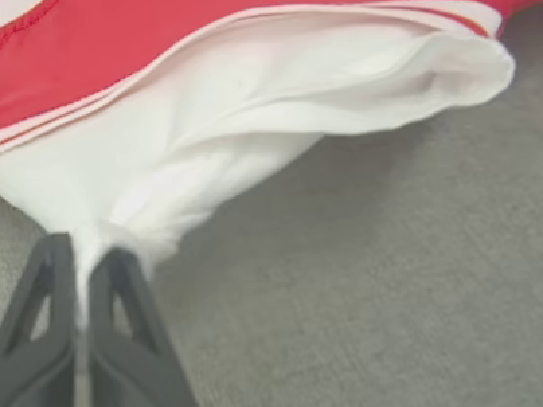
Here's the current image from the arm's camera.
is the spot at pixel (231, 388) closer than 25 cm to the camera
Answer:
yes
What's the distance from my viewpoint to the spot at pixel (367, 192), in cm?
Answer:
22.5 cm
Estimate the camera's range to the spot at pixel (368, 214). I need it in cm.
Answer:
22.0 cm
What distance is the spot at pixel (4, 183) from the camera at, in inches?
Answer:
6.7 in
